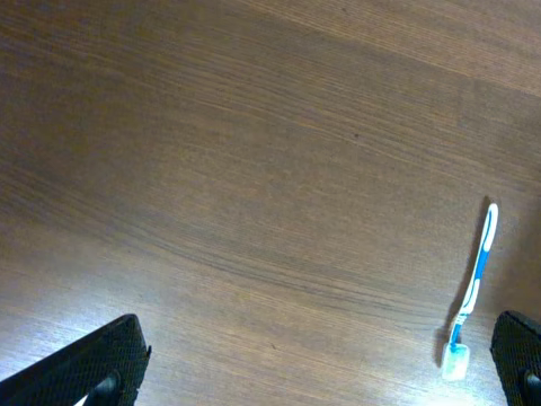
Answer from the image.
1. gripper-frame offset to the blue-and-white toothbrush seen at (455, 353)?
right by 14.1 cm, down by 24.1 cm and forward by 20.7 cm
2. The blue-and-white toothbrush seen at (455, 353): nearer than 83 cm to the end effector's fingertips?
yep
